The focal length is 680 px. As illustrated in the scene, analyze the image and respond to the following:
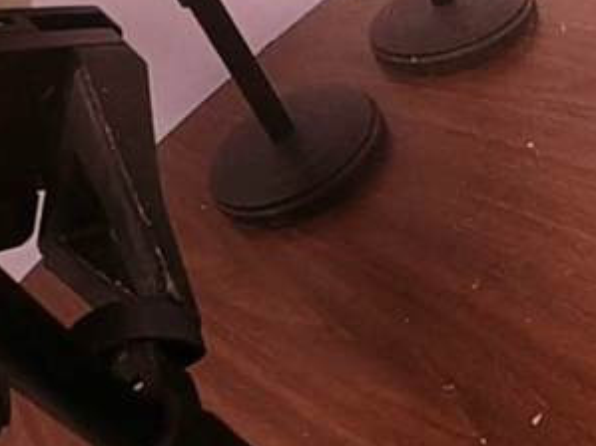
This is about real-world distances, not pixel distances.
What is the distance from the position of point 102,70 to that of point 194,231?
0.816 feet

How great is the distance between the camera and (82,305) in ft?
1.352

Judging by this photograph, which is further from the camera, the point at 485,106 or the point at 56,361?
the point at 485,106

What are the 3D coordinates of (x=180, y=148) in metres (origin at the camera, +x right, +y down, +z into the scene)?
(-0.086, -0.055, 0.490)

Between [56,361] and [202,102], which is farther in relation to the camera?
[202,102]

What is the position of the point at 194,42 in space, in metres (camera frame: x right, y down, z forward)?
(-0.088, -0.154, 0.558)

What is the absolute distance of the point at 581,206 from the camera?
287mm

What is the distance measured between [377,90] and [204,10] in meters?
0.132

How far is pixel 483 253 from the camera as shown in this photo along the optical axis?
294 millimetres

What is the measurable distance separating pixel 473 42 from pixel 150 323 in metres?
0.318

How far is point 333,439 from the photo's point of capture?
0.263 meters

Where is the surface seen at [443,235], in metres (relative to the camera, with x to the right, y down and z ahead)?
(0.068, 0.006, 0.313)

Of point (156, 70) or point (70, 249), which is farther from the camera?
point (156, 70)

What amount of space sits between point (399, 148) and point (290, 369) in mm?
144

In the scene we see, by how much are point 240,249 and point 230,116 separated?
0.147 metres

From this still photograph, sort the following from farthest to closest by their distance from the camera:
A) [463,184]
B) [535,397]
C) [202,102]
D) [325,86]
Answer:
[202,102], [325,86], [463,184], [535,397]

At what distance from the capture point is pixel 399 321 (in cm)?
28.9

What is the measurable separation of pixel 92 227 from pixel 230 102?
13.18 inches

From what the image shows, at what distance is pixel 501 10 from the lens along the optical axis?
39.8 centimetres

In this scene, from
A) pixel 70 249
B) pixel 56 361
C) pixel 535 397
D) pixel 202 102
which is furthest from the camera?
pixel 202 102

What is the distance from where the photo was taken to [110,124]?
0.511 ft

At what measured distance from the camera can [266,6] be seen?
0.592 metres

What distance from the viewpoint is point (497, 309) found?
0.884 ft
